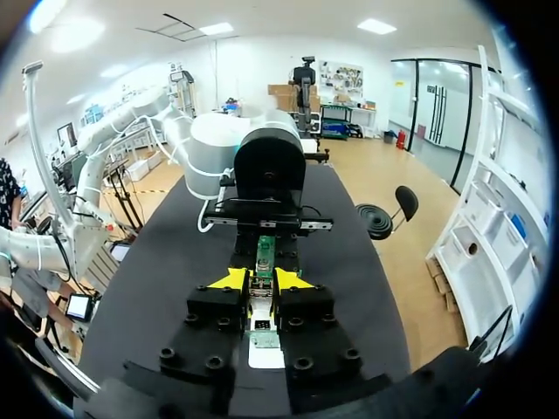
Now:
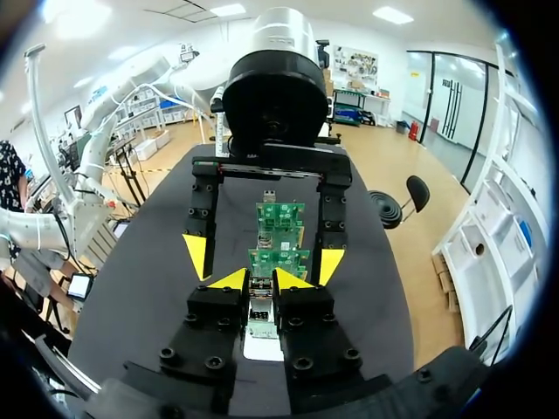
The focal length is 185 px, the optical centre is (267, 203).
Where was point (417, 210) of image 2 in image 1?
[407, 219]
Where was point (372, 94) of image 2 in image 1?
[358, 107]
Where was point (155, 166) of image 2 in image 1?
[148, 187]
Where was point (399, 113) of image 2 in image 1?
[386, 123]
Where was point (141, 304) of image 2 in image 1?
[147, 322]
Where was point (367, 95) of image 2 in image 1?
[353, 108]
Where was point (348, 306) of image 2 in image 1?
[342, 314]
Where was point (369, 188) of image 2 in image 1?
[357, 202]
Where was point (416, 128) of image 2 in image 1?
[403, 137]
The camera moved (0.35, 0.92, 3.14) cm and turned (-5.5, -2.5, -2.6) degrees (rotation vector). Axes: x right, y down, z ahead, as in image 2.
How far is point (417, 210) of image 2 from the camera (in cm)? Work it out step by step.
Same point in image 1: (407, 219)
Lens distortion: too large to triangulate
Estimated depth ≈ 79.4 cm
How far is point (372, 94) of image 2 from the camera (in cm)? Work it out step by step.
Same point in image 1: (358, 107)
Lens distortion: too large to triangulate
Estimated depth ≈ 312.7 cm
